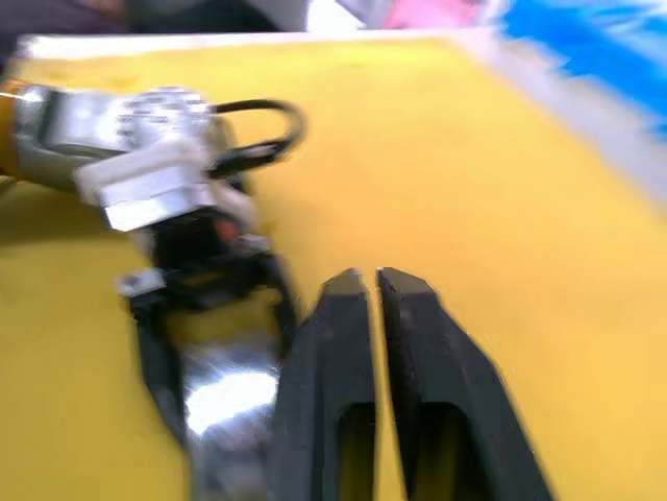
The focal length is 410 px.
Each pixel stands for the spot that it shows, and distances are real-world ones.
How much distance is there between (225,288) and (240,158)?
7.4cm

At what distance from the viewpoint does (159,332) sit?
21.5 centimetres

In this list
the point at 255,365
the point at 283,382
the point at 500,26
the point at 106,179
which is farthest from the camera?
the point at 500,26

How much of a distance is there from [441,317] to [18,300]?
0.258 m

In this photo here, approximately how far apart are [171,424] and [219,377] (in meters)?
0.030

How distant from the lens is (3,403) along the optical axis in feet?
0.630

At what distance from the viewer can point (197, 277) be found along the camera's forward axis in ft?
0.680

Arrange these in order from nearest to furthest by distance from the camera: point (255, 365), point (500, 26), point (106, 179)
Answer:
point (106, 179)
point (255, 365)
point (500, 26)

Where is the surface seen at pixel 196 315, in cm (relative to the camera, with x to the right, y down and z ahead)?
(-8.0, 3.9, 23.5)

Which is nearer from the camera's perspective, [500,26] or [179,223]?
[179,223]

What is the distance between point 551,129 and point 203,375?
440 mm

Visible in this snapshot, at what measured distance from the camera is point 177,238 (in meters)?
0.188

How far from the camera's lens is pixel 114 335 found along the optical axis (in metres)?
0.222

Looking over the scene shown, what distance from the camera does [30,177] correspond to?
0.774 ft

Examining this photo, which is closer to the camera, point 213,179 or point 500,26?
point 213,179

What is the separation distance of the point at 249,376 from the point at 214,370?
0.019 m

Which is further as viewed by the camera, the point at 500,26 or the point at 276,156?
the point at 500,26

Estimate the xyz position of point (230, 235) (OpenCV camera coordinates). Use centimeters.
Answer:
(-5.3, -0.6, 20.6)

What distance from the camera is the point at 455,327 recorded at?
0.074 m

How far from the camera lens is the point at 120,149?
0.223m

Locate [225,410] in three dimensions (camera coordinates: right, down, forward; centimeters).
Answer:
(-5.3, 7.8, 19.6)

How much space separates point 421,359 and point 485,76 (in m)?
0.567

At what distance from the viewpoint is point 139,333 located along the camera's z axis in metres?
0.207
